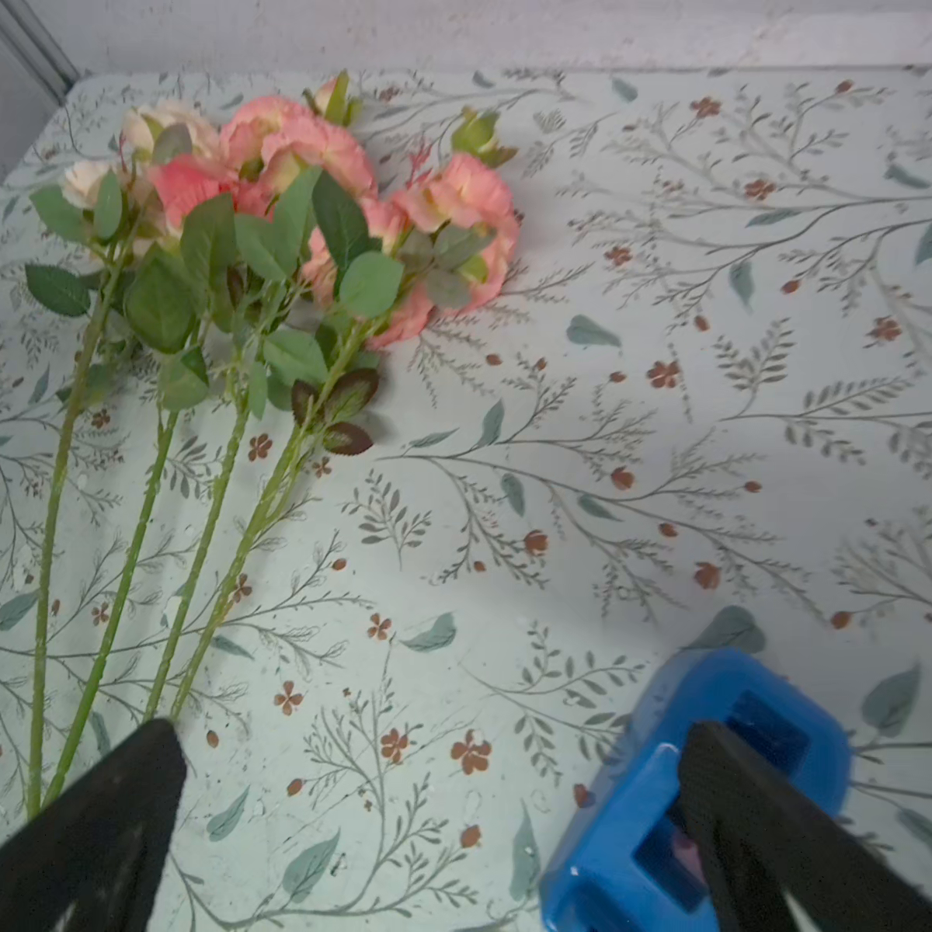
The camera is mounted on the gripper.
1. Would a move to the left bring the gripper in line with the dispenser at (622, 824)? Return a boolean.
false
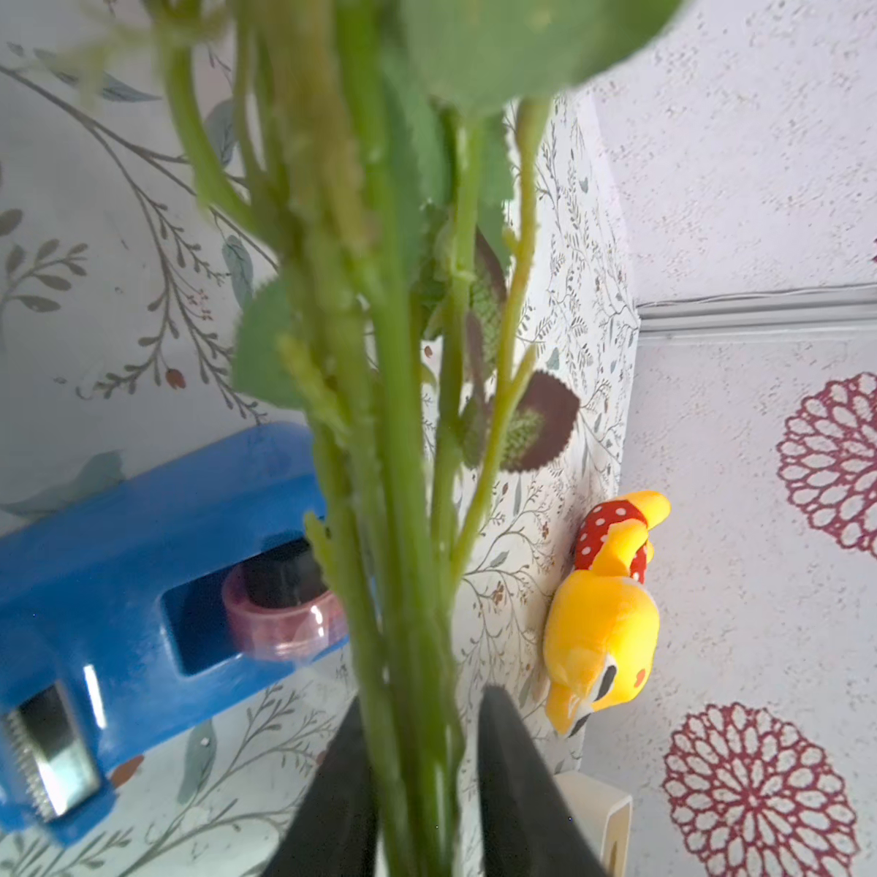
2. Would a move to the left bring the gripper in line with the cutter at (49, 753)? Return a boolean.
true
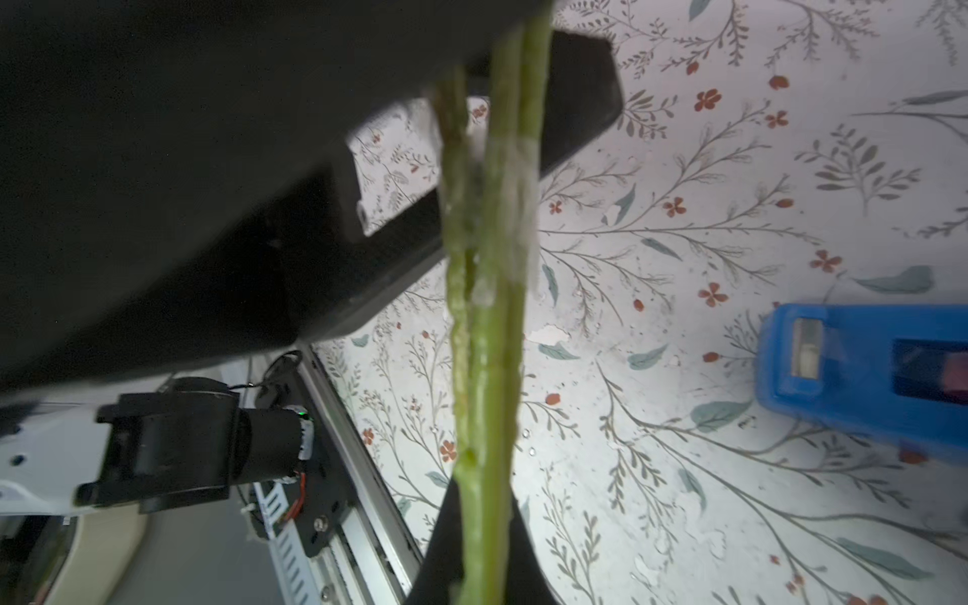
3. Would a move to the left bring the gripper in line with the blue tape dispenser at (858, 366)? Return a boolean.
false
